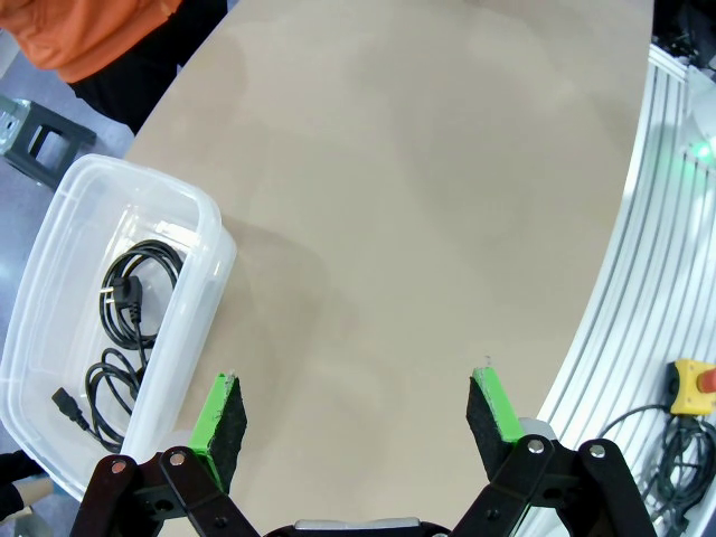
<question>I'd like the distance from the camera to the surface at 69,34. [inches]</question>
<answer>approx. 18.8 inches</answer>
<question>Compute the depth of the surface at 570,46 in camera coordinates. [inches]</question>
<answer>approx. 17.3 inches</answer>
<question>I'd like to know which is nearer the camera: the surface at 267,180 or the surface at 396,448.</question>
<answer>the surface at 396,448</answer>
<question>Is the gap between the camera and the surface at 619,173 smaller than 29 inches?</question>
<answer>yes</answer>
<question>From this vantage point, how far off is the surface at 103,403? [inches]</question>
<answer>approx. 16.3 inches</answer>
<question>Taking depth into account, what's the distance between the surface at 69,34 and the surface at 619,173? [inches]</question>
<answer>approx. 33.9 inches</answer>
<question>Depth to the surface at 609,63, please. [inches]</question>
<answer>approx. 16.9 inches</answer>
